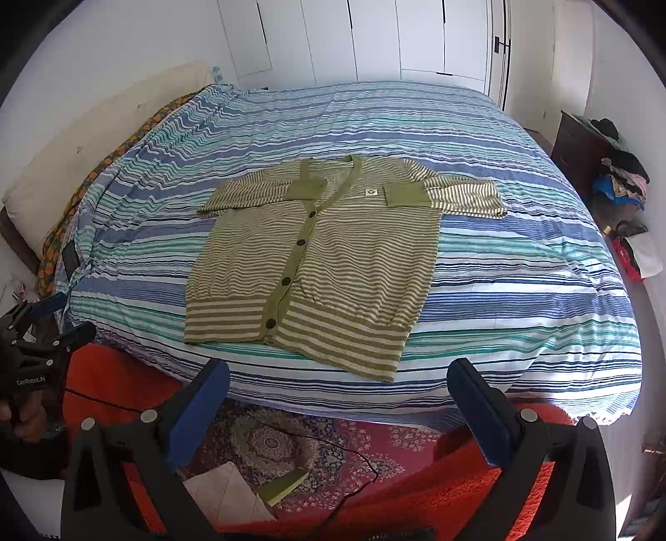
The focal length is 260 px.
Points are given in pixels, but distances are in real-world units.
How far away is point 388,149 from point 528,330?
57.6cm

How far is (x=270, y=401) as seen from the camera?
0.342 metres

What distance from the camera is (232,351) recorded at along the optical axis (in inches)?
13.74

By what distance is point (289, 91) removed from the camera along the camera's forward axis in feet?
4.146

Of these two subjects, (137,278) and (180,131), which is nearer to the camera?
(137,278)

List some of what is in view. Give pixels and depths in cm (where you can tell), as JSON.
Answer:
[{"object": "folded-in sleeves", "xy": [253, 189], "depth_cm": 60.9}, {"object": "dark cabinet", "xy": [579, 145]}, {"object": "buttoned placket", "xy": [291, 265], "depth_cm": 42.2}]

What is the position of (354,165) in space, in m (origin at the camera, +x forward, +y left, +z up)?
(0.587, -0.040, 0.302)

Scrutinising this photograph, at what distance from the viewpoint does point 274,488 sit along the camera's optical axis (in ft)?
1.296

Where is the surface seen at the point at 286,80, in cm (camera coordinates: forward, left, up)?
(182.0, 48.8, 194.5)

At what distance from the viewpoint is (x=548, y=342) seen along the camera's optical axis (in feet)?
0.890

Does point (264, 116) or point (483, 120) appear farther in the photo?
point (264, 116)

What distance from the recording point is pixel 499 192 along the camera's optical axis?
1.598 feet

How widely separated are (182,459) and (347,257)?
14.69 inches

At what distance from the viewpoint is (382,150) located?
24.85 inches

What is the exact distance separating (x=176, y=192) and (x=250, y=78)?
206.2 centimetres

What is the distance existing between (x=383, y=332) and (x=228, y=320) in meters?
0.236

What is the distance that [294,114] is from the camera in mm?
976

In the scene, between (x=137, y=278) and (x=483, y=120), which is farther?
(x=483, y=120)
